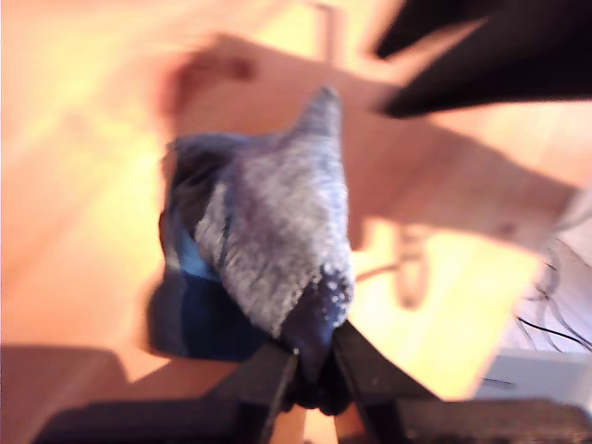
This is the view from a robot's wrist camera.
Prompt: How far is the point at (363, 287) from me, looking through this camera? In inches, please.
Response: 9.7in.

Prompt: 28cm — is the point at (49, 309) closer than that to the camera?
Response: Yes.

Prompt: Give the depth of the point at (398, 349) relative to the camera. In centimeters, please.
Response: 24.7cm.

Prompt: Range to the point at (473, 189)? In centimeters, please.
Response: 27.6cm.

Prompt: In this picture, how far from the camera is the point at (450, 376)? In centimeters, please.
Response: 25.5cm.

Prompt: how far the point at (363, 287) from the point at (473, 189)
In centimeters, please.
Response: 10.2cm.

